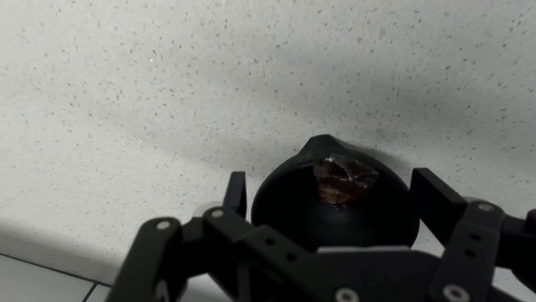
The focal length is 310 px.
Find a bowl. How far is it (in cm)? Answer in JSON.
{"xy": [293, 209], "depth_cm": 25.3}
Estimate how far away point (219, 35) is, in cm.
22.4
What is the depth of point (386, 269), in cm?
8.5
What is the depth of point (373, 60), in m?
0.219
